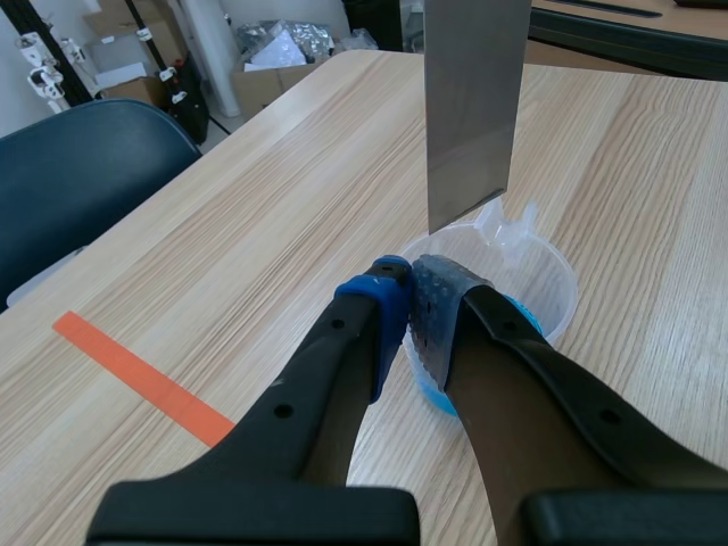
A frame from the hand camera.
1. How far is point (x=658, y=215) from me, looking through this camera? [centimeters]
About 35.6 centimeters.
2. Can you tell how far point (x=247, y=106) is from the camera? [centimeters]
About 222.9 centimeters from the camera.
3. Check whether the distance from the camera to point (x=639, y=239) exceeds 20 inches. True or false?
False.
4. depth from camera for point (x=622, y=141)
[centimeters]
Its depth is about 42.7 centimeters.
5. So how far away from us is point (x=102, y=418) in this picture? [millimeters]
Maybe 315 millimeters.
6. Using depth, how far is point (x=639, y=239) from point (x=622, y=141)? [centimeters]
Close to 13.7 centimeters.
